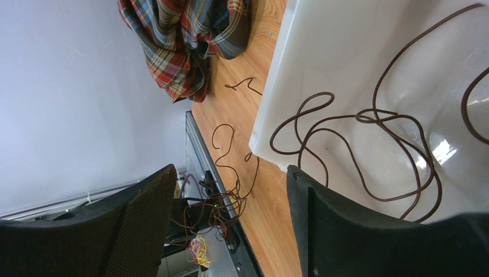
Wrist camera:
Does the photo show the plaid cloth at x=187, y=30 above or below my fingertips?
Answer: Above
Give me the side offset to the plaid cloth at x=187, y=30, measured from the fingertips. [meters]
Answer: left 0.076
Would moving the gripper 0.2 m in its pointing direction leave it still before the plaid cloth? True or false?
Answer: True
